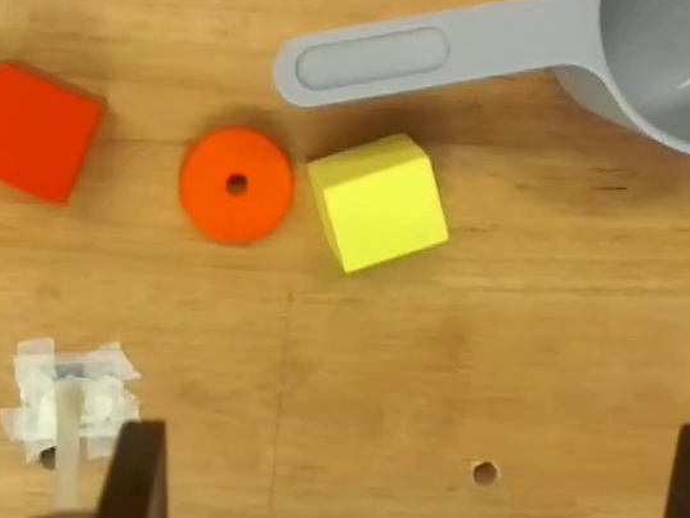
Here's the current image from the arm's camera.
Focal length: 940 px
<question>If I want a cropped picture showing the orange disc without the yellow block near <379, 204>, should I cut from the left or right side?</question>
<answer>right</answer>
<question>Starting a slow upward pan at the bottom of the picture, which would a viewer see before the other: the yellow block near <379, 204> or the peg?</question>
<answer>the peg</answer>
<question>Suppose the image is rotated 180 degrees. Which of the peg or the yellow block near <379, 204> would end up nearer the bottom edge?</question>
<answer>the yellow block</answer>
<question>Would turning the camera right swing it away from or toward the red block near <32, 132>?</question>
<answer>away from</answer>
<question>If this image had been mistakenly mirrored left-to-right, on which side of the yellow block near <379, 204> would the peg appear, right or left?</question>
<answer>right</answer>
